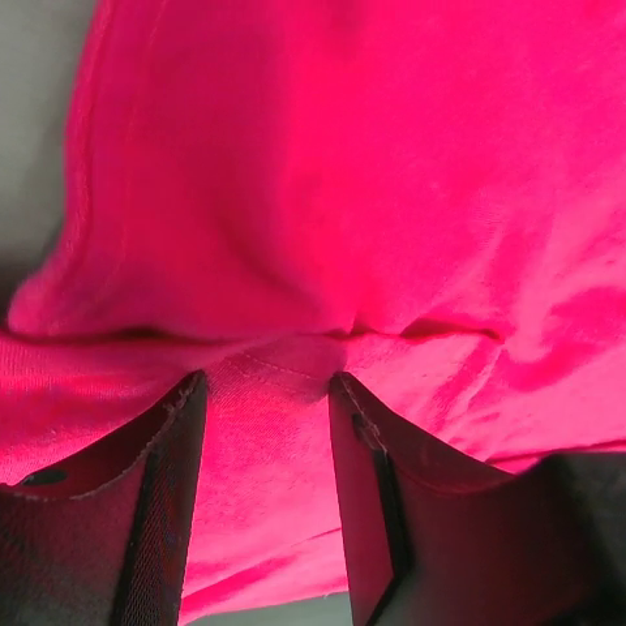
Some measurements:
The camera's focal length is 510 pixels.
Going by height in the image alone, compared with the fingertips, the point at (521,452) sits lower.
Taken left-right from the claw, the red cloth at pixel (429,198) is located 42 mm to the right.
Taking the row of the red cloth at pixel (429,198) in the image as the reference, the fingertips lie below it.
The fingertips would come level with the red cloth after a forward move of 26 mm.
